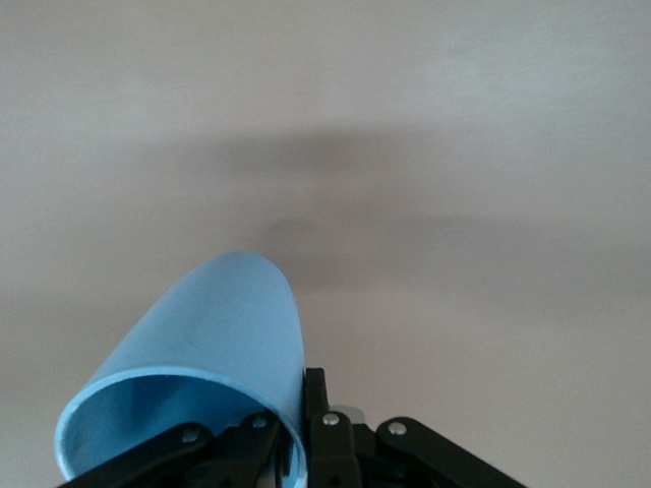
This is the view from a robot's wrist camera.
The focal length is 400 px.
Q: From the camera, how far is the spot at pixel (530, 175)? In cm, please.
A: 27.1 centimetres
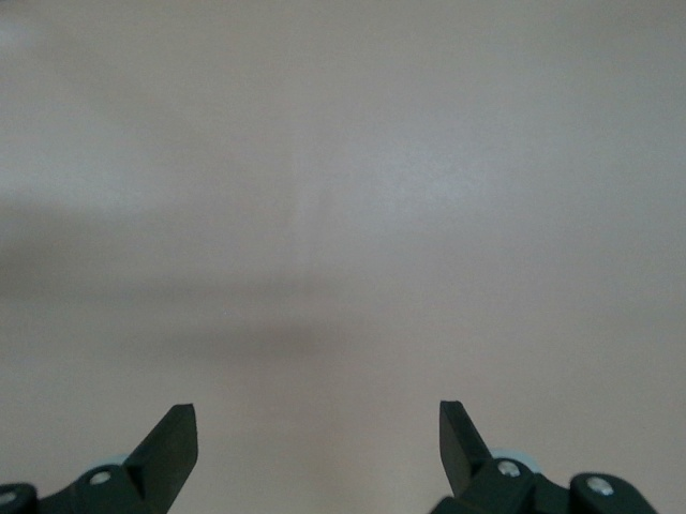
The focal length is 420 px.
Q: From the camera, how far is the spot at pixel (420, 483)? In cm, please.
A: 65.2 centimetres
